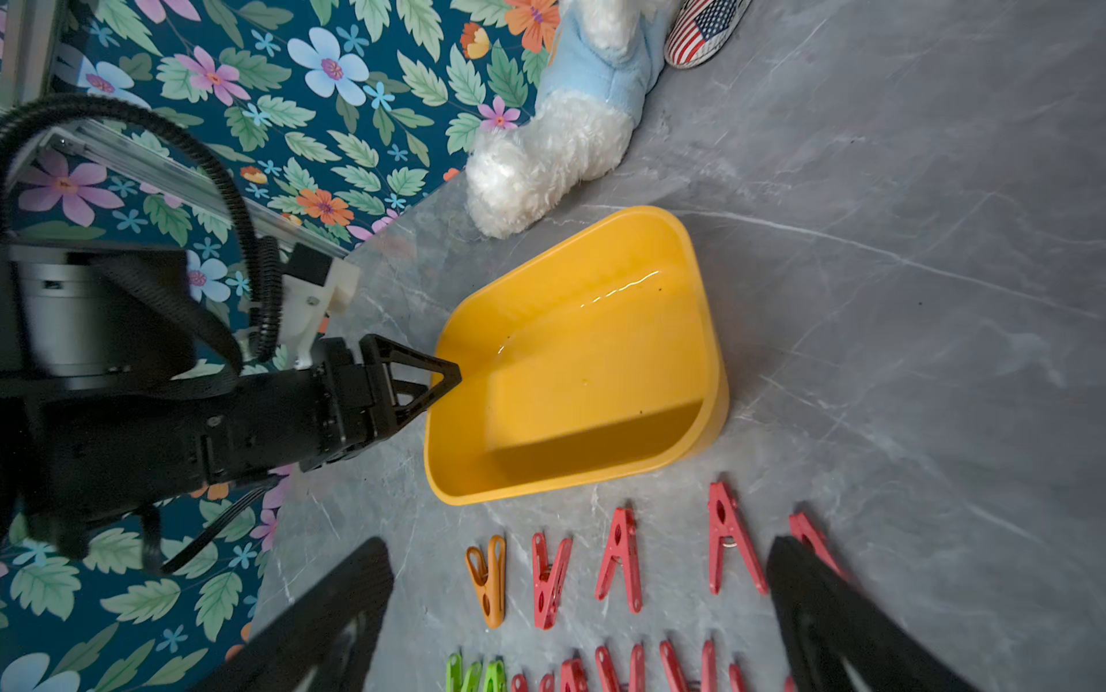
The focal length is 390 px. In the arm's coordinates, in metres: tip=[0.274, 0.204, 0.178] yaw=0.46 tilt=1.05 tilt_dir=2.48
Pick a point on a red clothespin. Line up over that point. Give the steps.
Red clothespin: at (624, 531)
Where the gripper would land: (747, 545)
Error right in the picture ≈ -0.076 m
Error up in the picture ≈ 0.005 m
Picture right, in the arm's axes = (cos(yaw), sin(yaw)) = (cos(0.46), sin(0.46)) = (0.896, 0.444)
Picture up, in the arm's axes = (-sin(yaw), cos(yaw)) = (-0.444, 0.896)
Move = error right · picture right + error up · picture up = -0.076 · (0.896, 0.444) + 0.005 · (-0.444, 0.896) = (-0.070, -0.029) m
Target = tip + move = (0.274, 0.204) + (-0.070, -0.029) = (0.204, 0.175) m
Distance to move = √((-0.070)² + (-0.029)²) = 0.076 m
Lined up before the move (within 0.02 m)? 0.076 ≥ 0.02, so no
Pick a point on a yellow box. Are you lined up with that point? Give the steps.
Yellow box: at (593, 392)
Where the gripper would land: (747, 545)
Error right in the picture ≈ -0.098 m
Error up in the picture ≈ 0.099 m
Picture right, in the arm's axes = (cos(yaw), sin(yaw)) = (cos(0.46), sin(0.46)) = (0.896, 0.444)
Picture up, in the arm's axes = (-sin(yaw), cos(yaw)) = (-0.444, 0.896)
Move = error right · picture right + error up · picture up = -0.098 · (0.896, 0.444) + 0.099 · (-0.444, 0.896) = (-0.132, 0.045) m
Target = tip + move = (0.274, 0.204) + (-0.132, 0.045) = (0.142, 0.249) m
Distance to move = √((-0.132)² + 0.045²) = 0.139 m
Lined up (within 0.02 m)? 0.139 ≥ 0.02, so no
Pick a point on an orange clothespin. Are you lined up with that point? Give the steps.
Orange clothespin: at (489, 572)
Where the gripper would land: (747, 545)
Error right in the picture ≈ -0.196 m
Error up in the picture ≈ -0.024 m
Picture right, in the arm's axes = (cos(yaw), sin(yaw)) = (cos(0.46), sin(0.46)) = (0.896, 0.444)
Picture up, in the arm's axes = (-sin(yaw), cos(yaw)) = (-0.444, 0.896)
Move = error right · picture right + error up · picture up = -0.196 · (0.896, 0.444) + (-0.024) · (-0.444, 0.896) = (-0.165, -0.109) m
Target = tip + move = (0.274, 0.204) + (-0.165, -0.109) = (0.109, 0.095) m
Distance to move = √((-0.165)² + (-0.109)²) = 0.198 m
Lined up (within 0.02 m)? 0.198 ≥ 0.02, so no
